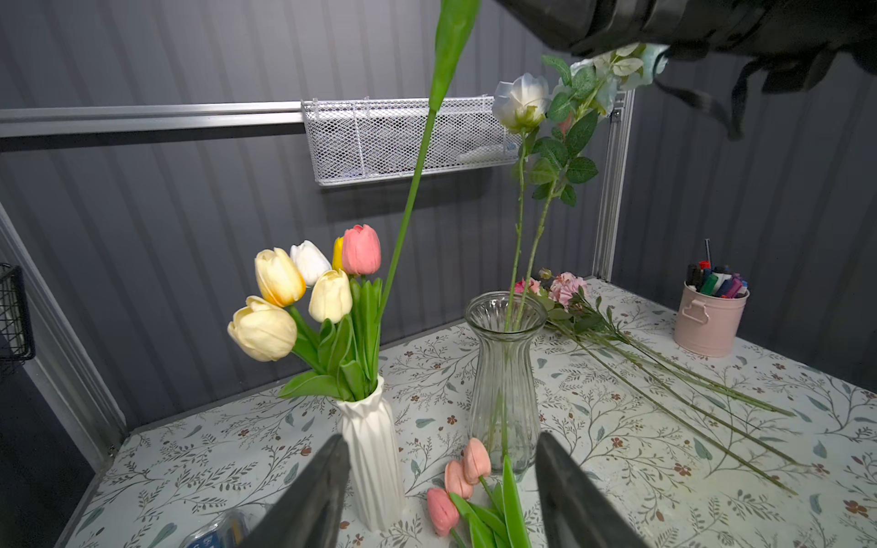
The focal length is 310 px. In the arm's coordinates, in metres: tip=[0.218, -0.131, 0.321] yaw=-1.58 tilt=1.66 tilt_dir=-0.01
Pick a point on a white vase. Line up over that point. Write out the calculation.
White vase: pixel (372, 451)
Going straight down, the gripper lands: below the image
Error right in the image: about -0.089 m
Error up in the image: about 0.166 m
Image right, in the arm's axes = (cos(yaw), sin(yaw)) = (cos(-1.58), sin(-1.58)) = (-0.009, -1.000)
Image up, in the arm's axes = (-sin(yaw), cos(yaw)) = (1.000, -0.009)
Move = error right * image right + error up * image up = -0.089 * (-0.009, -1.000) + 0.166 * (1.000, -0.009) = (0.167, 0.088) m
Goal = tip + move = (0.218, -0.131) + (0.167, 0.088) = (0.385, -0.043) m
Distance to move = sqrt(0.167^2 + 0.088^2) = 0.189 m
Lined up before the move (within 0.02 m)? 0.189 >= 0.02, so no
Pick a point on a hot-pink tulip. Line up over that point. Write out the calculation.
Hot-pink tulip: pixel (361, 250)
Going straight down, the gripper lands: below the image
Error right in the image: about -0.069 m
Error up in the image: about 0.190 m
Image right, in the arm's axes = (cos(yaw), sin(yaw)) = (cos(-1.58), sin(-1.58)) = (-0.009, -1.000)
Image up, in the arm's axes = (-sin(yaw), cos(yaw)) = (1.000, -0.009)
Move = error right * image right + error up * image up = -0.069 * (-0.009, -1.000) + 0.190 * (1.000, -0.009) = (0.191, 0.067) m
Goal = tip + move = (0.218, -0.131) + (0.191, 0.067) = (0.409, -0.064) m
Distance to move = sqrt(0.191^2 + 0.067^2) = 0.202 m
Lined up before the move (within 0.02 m)? 0.202 >= 0.02, so no
